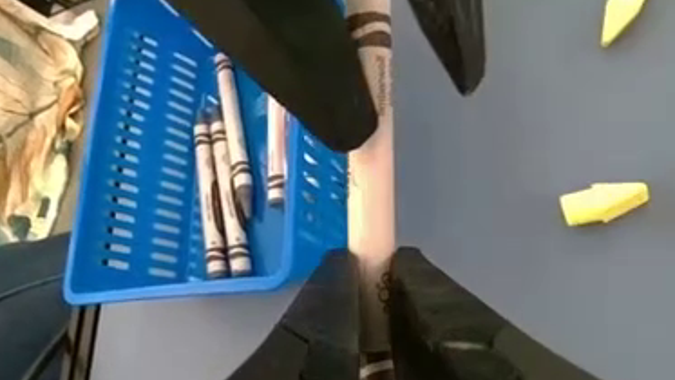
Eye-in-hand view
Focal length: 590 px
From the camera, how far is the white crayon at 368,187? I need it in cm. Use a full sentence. Along the camera's viewing axis, the white crayon at 368,187 is 10.3 centimetres out.
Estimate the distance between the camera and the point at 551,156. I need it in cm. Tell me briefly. The point at 551,156 sits 20.9 centimetres from the camera.
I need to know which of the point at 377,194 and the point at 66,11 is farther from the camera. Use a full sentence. Seen from the camera, of the point at 377,194 and the point at 66,11 the further one is the point at 66,11.
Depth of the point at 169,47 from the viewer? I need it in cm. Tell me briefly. The depth of the point at 169,47 is 30.0 centimetres.
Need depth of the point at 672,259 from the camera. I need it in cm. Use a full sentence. Seen from the camera, the point at 672,259 lies at a depth of 18.1 centimetres.
